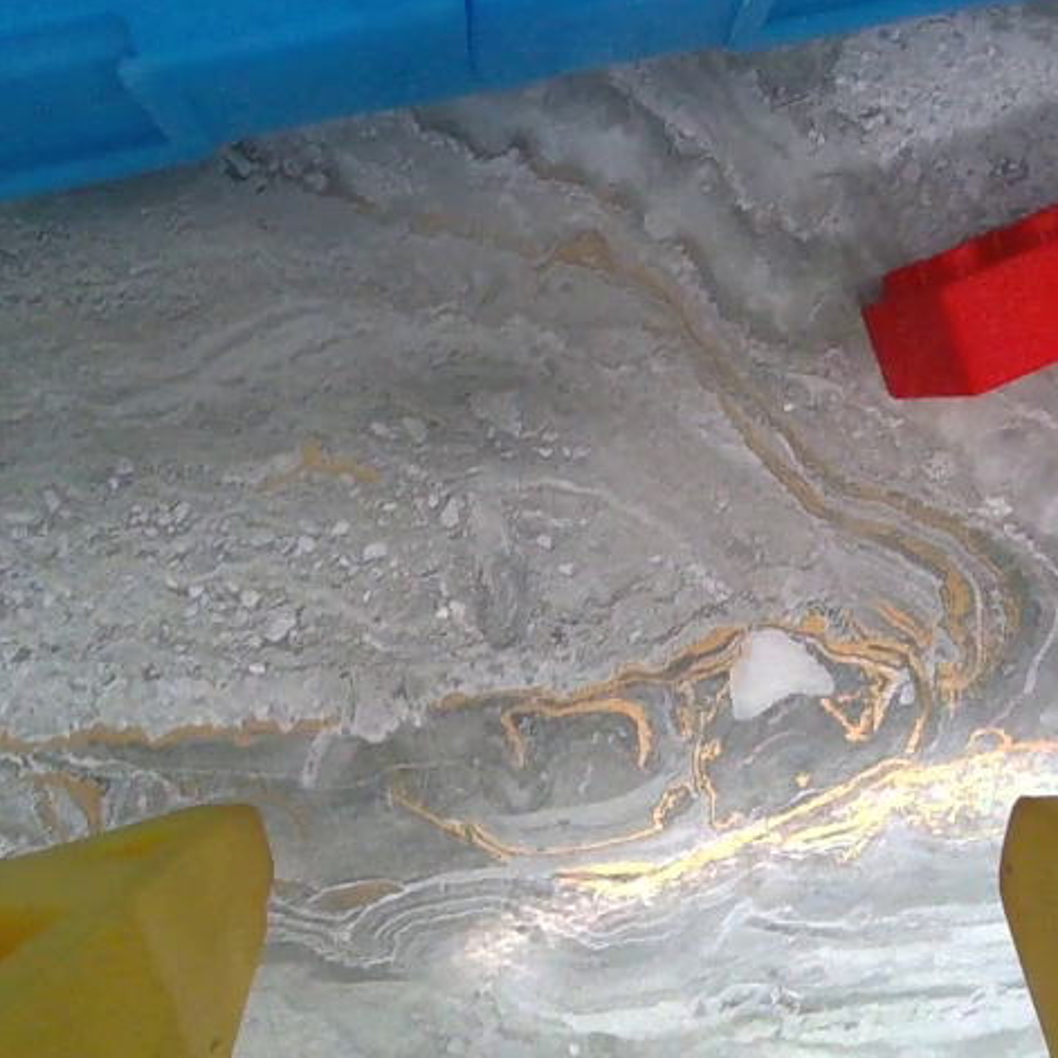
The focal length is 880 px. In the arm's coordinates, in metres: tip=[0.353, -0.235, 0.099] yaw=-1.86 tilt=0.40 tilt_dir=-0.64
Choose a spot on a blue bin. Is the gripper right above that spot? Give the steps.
Blue bin: at (32, 86)
Spot straight below the gripper: (572, 669)
Error right in the picture: about -0.068 m
Error up in the picture: about 0.086 m
Picture right, in the arm's axes = (cos(yaw), sin(yaw)) = (cos(-1.86), sin(-1.86)) = (-0.285, -0.958)
Picture up, in the arm's axes = (-sin(yaw), cos(yaw)) = (0.958, -0.285)
Move = error right * picture right + error up * picture up = -0.068 * (-0.285, -0.958) + 0.086 * (0.958, -0.285) = (0.102, 0.041) m
Target = tip + move = (0.353, -0.235) + (0.102, 0.041) = (0.455, -0.194) m
Length of the move = sqrt(0.102^2 + 0.041^2) = 0.110 m
Lined up (within 0.02 m)? 0.110 >= 0.02, so no
